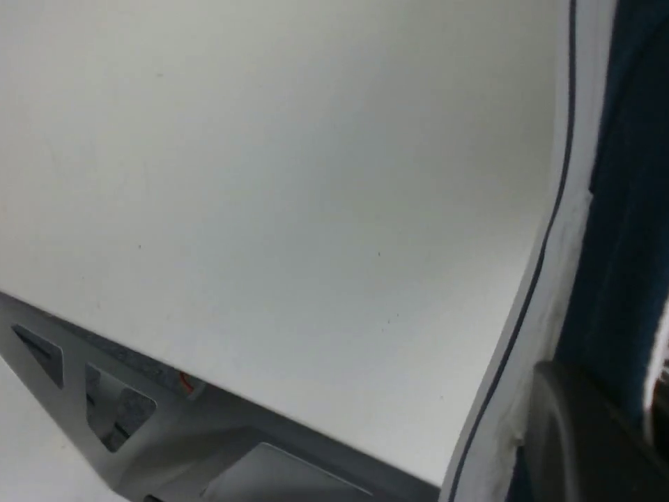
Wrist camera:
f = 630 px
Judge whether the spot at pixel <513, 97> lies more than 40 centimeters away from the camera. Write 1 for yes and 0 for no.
0
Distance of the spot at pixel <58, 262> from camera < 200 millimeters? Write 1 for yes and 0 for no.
0
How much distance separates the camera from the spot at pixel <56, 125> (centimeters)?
37 centimeters
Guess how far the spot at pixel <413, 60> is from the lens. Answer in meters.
0.28 meters
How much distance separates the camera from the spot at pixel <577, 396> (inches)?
4 inches
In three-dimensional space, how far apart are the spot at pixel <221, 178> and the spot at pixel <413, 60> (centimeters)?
11 centimeters
